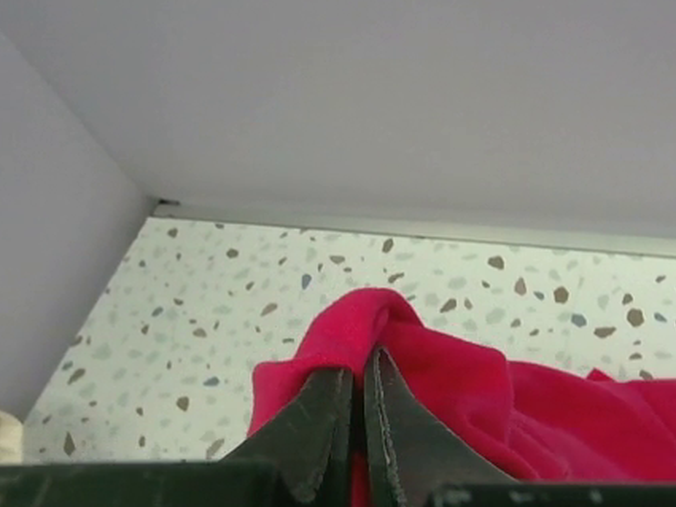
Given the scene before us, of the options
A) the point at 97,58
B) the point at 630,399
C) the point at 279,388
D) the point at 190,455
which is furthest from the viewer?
the point at 97,58

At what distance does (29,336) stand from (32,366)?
40 millimetres

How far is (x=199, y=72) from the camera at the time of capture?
2.183ft

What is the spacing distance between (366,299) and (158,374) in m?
0.625

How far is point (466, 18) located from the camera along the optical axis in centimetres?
49.4

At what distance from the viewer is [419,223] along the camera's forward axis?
71.7cm

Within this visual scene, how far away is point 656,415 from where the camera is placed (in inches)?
17.68

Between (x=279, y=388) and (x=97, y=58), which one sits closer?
(x=279, y=388)

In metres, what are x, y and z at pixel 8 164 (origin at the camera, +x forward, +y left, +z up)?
(0.758, 0.389, 0.105)

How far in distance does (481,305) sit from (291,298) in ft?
0.716

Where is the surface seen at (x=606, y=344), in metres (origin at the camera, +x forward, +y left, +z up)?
(0.553, -0.244, -0.082)

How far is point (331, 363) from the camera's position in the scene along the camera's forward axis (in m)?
0.127

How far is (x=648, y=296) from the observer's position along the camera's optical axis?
0.566 metres

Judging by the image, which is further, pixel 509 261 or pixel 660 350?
pixel 509 261

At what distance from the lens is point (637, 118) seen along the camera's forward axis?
0.510 meters

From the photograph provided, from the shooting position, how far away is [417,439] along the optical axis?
8.7 cm

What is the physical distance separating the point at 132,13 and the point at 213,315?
1.096 feet

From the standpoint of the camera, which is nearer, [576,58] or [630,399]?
[630,399]

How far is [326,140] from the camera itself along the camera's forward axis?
26.80 inches

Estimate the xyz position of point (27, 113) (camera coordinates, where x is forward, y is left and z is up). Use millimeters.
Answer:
(774, 373, 168)

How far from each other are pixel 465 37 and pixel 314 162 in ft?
0.851

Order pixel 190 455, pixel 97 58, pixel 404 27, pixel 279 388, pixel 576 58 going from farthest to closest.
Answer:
pixel 97 58
pixel 190 455
pixel 404 27
pixel 576 58
pixel 279 388

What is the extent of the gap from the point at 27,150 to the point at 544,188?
60.8 centimetres
